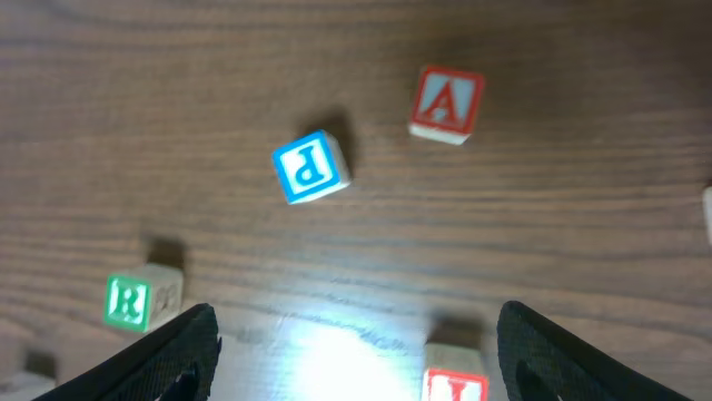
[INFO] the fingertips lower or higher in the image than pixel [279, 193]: Lower
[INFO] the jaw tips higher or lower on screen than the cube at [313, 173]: Lower
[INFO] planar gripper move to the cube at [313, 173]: Left by 21 mm; up by 5 mm
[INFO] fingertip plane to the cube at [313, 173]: 104 mm
